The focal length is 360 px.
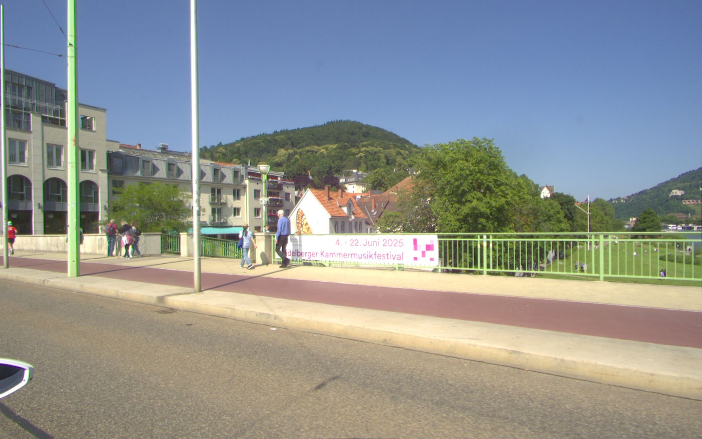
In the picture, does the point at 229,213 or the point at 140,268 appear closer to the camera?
the point at 140,268

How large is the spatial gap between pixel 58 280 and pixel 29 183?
34.8 m

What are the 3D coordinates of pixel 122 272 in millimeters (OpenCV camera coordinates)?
(-7305, 1412, 11449)

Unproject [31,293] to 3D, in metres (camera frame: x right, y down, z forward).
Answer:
(-8.16, 1.65, 9.16)

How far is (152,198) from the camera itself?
116ft

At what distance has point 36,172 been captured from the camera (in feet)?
117

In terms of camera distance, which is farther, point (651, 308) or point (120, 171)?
point (120, 171)

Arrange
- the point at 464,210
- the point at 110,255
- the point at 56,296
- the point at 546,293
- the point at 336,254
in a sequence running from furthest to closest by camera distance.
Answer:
the point at 464,210 > the point at 110,255 > the point at 336,254 > the point at 56,296 > the point at 546,293

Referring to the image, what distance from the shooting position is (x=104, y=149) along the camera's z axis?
40453 mm

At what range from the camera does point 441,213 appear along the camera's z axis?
29.4m

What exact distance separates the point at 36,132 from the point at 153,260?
32475mm

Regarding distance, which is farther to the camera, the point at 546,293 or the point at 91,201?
the point at 91,201

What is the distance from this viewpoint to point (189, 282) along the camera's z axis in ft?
29.6

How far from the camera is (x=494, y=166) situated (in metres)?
29.0

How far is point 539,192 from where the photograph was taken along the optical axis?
49.2m

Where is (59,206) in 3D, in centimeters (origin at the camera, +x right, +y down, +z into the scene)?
(-3033, -194, 3731)

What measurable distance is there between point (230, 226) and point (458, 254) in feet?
139

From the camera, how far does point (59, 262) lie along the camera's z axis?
15.2 m

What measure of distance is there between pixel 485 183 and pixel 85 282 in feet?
85.6

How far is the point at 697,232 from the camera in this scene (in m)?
6.99

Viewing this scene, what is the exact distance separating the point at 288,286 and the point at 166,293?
2.63m

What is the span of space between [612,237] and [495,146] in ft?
82.3

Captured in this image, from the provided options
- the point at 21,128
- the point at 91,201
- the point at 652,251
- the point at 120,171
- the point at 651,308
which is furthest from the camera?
the point at 120,171
